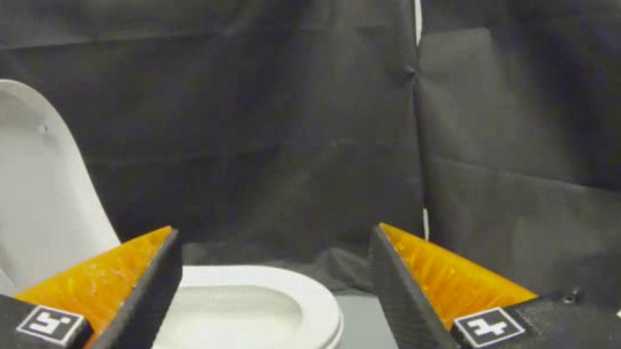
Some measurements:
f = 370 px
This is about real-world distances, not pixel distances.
distance from the spot at pixel (200, 254) to the spot at pixel (132, 161) is roughly 44.1 cm
Looking at the spot at pixel (405, 12) and the spot at pixel (514, 34), what sits nearer the lens is the spot at pixel (514, 34).
The distance between the camera and the spot at pixel (191, 138) comes out to 106.1 cm.
The spot at pixel (405, 12) lies at a distance from the spot at pixel (191, 138) of about 75.4 cm.
Of the spot at pixel (511, 108) and the spot at pixel (200, 254), the camera is closer to the spot at pixel (511, 108).
